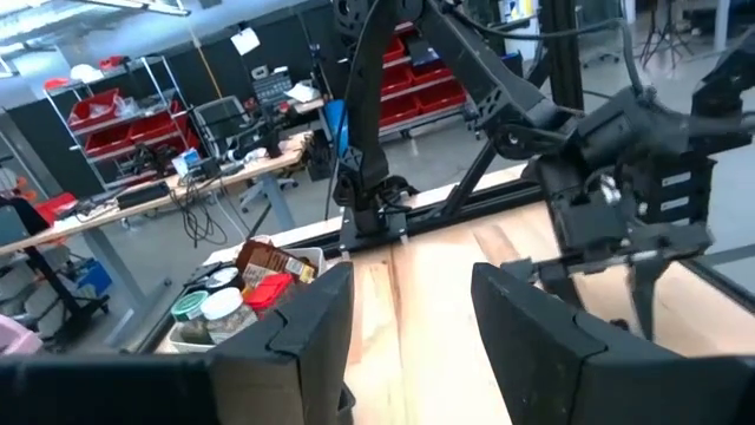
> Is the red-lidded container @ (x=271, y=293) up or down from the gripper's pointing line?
down
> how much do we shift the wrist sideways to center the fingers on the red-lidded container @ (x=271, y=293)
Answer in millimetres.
left 147 mm
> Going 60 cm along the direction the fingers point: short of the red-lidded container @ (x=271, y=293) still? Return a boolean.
false
